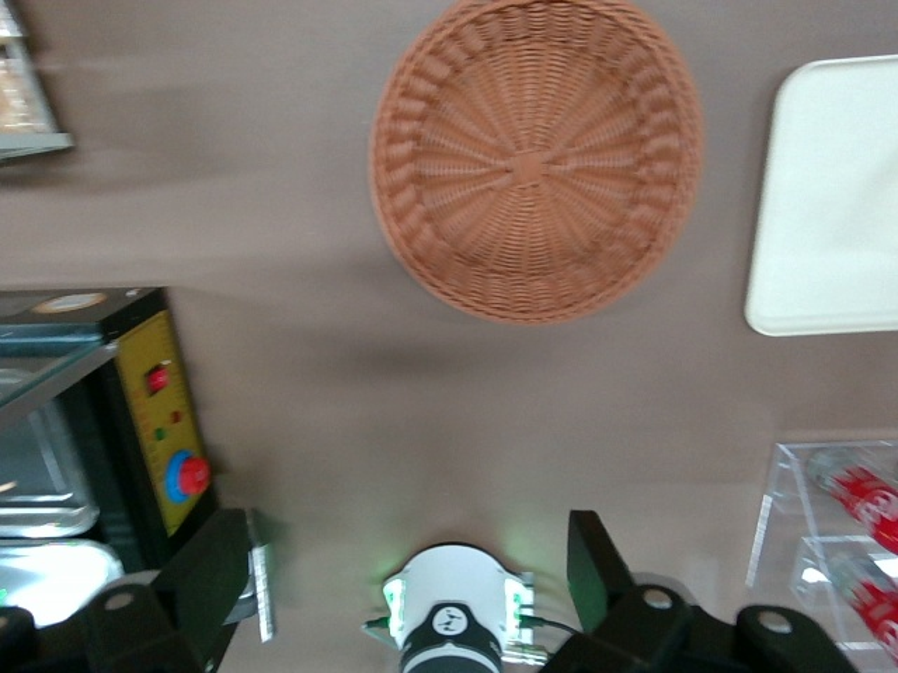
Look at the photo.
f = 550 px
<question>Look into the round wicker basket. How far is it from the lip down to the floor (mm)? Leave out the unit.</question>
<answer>44</answer>
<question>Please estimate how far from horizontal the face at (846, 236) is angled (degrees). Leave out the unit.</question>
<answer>0</answer>
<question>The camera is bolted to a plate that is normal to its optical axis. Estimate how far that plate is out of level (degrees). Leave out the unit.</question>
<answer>22</answer>
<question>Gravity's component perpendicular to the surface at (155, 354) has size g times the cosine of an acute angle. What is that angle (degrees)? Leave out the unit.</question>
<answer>89</answer>
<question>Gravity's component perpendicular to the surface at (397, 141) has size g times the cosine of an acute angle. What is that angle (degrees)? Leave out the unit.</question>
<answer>58</answer>
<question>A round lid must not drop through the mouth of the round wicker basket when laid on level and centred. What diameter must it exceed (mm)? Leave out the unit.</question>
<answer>276</answer>
